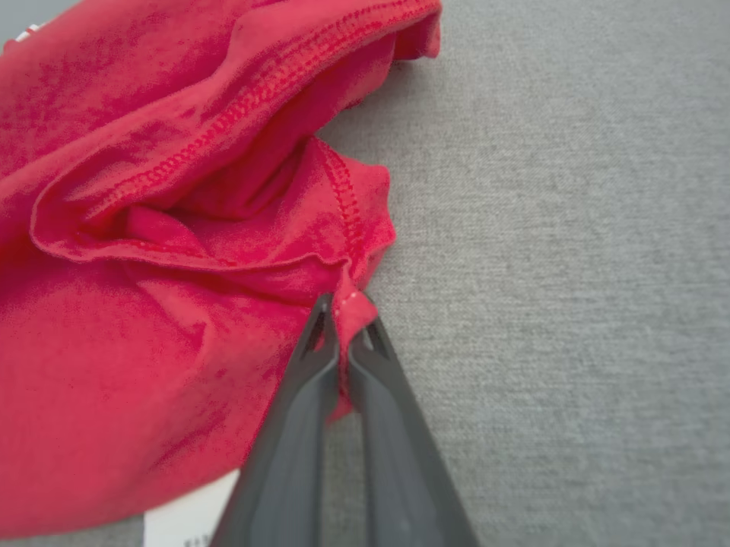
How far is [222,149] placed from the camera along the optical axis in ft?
0.313

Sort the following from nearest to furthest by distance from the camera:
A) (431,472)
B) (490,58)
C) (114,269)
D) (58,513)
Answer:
(431,472)
(58,513)
(114,269)
(490,58)

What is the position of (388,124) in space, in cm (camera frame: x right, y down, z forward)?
(0.9, -5.9, 14.9)

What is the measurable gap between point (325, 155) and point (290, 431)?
0.074 metres

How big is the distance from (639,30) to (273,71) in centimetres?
19.2

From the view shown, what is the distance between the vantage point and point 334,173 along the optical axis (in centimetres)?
10.4

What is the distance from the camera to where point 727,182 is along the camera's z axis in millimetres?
126

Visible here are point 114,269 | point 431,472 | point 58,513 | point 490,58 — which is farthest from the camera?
point 490,58

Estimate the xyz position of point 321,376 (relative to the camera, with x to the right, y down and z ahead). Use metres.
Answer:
(-0.009, 0.020, 0.074)

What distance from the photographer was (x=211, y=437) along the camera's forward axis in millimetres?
87

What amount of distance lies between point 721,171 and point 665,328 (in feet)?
0.223

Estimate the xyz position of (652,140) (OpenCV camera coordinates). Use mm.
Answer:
(100, -47, 138)

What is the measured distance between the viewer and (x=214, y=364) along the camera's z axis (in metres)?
0.086

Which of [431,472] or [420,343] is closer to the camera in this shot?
[431,472]

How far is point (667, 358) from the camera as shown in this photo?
9.7 centimetres

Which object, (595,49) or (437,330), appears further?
(595,49)

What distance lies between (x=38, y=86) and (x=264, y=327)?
109 millimetres

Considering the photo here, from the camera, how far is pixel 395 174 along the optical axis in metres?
0.133

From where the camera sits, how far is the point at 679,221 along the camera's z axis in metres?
0.118

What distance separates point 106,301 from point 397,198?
0.097 m

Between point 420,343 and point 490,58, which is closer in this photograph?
point 420,343

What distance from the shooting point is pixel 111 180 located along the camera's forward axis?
96 millimetres

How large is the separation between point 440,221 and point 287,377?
7.2cm
